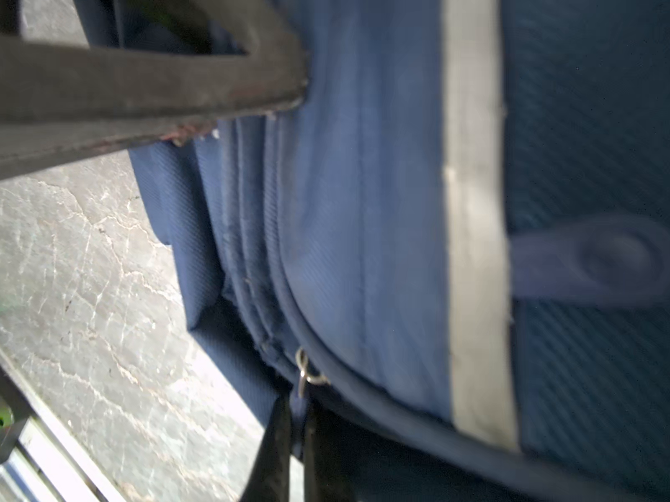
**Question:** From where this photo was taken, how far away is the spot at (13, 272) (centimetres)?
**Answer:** 18.1

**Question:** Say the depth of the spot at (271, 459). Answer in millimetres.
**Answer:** 63

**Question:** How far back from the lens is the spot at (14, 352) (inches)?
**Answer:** 7.2

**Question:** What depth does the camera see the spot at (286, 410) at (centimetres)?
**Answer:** 7.9

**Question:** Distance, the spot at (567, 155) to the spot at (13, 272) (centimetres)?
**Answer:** 31.1

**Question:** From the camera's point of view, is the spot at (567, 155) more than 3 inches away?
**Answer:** no

